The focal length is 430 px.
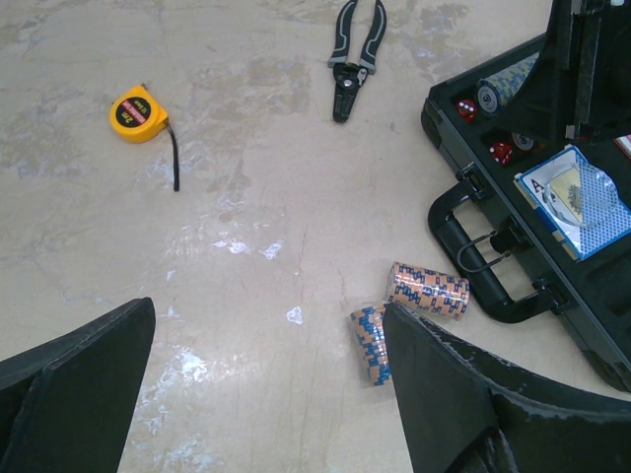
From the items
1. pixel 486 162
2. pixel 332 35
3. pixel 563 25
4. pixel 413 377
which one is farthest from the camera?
pixel 332 35

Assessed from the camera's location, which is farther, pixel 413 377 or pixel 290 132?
pixel 290 132

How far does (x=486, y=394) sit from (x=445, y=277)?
334 millimetres

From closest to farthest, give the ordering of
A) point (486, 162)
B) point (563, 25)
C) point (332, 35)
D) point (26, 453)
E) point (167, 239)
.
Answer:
point (26, 453), point (563, 25), point (486, 162), point (167, 239), point (332, 35)

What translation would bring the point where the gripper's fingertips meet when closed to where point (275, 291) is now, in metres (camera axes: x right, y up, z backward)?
(-0.024, -0.030, -0.278)

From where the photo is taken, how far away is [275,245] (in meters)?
0.439

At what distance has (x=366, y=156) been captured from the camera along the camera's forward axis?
471mm

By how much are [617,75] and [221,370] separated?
15.09 inches

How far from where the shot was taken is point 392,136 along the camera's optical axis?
47.8 cm

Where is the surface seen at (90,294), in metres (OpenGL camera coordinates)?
(-0.231, -0.059, -0.420)

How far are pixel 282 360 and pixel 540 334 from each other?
0.814ft

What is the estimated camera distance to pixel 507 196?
15.81 inches

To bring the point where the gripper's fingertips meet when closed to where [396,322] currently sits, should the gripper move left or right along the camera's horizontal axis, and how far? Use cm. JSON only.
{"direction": "right", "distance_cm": 4.1}

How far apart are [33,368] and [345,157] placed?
0.415 metres

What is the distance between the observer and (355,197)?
456mm

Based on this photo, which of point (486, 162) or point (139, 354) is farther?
point (486, 162)

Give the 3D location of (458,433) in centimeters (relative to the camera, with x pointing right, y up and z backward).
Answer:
(2.8, -3.9, -8.5)

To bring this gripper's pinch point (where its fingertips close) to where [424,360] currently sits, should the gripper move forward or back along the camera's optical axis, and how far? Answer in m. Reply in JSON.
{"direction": "back", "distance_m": 0.041}

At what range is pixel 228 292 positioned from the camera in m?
0.424

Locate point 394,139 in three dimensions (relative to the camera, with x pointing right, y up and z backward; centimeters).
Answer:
(8.7, 10.7, -47.8)

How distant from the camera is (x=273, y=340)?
0.411 metres

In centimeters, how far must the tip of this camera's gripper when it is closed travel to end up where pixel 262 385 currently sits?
27.8

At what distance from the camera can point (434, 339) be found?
0.342 ft

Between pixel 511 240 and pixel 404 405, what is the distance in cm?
31.9

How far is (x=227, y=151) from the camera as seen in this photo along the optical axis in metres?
0.471

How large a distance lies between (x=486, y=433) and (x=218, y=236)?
391mm

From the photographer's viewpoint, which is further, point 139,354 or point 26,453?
point 139,354
